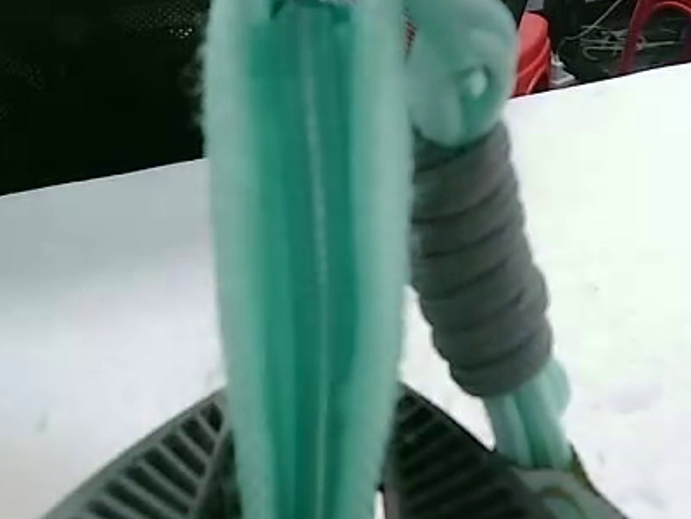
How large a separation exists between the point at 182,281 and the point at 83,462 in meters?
0.108

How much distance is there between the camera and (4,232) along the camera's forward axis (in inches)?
16.42

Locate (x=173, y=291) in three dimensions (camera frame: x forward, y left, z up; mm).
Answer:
(381, 85, -16)

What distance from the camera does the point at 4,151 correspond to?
564 mm

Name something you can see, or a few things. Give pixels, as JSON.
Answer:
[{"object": "pouch", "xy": [304, 263]}]

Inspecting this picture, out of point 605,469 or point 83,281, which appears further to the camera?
point 83,281

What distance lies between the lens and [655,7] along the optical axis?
60.78 inches

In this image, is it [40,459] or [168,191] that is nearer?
[40,459]

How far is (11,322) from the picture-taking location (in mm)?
368

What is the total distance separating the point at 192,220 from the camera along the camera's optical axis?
42.1 cm

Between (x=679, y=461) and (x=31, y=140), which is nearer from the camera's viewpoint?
(x=679, y=461)

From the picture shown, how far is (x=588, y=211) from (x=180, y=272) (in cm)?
21.9

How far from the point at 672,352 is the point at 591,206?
0.110 metres

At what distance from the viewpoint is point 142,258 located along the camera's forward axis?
1.308ft

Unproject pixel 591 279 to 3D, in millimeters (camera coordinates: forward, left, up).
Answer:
(383, -118, -9)

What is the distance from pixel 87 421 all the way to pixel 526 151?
0.974ft

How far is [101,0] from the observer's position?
1.514ft

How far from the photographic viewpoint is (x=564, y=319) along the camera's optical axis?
362 millimetres
